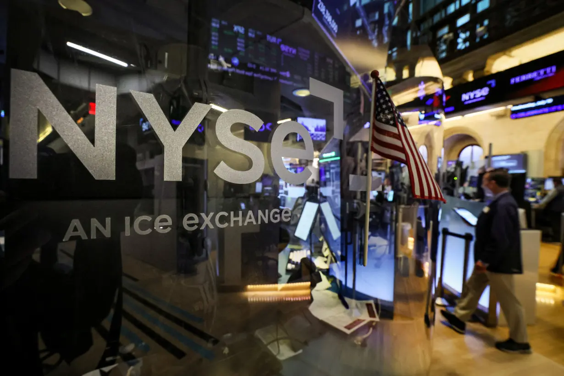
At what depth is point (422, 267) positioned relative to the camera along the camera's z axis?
3533mm

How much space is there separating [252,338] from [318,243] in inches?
41.8

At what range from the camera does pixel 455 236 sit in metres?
4.21

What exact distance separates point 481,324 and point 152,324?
4.04 meters

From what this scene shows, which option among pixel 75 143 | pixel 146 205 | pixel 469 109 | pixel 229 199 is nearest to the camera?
pixel 75 143

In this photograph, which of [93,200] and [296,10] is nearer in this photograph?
[93,200]

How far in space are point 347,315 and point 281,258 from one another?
3.73ft

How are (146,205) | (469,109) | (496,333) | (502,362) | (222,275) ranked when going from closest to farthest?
(146,205) < (222,275) < (502,362) < (496,333) < (469,109)

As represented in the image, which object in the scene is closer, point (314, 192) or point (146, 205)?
point (146, 205)

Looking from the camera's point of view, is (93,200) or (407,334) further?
(407,334)

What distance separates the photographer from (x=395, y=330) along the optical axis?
10.6 feet

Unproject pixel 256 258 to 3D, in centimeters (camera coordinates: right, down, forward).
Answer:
(-23, 63, 253)

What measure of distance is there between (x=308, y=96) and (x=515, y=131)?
1155 cm

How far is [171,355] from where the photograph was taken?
2.06 m

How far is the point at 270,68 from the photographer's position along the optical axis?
2543mm

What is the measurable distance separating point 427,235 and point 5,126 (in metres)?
3.70

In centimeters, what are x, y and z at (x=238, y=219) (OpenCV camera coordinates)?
(-31, 23, 203)

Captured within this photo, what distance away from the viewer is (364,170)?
305 centimetres

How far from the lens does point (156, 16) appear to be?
184 centimetres

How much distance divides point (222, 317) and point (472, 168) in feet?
42.4

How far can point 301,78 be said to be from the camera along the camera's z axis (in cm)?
260

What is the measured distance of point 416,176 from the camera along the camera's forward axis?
225cm

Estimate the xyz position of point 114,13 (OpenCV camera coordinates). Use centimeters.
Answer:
(-97, -101, 165)
